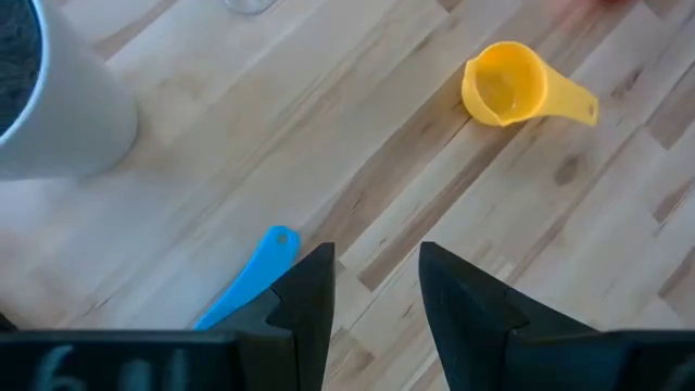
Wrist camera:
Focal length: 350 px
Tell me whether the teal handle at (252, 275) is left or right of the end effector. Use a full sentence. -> Compared with the jaws, the teal handle at (252, 275) is off to the left.
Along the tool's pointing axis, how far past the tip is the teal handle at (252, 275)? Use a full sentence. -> The approach depth from the fingertips to the teal handle at (252, 275) is about 15.3 cm.
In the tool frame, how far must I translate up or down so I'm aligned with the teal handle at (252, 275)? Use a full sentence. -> The up/down move of the end effector in its own frame that lines it up with the teal handle at (252, 275) is 10.3 cm down.
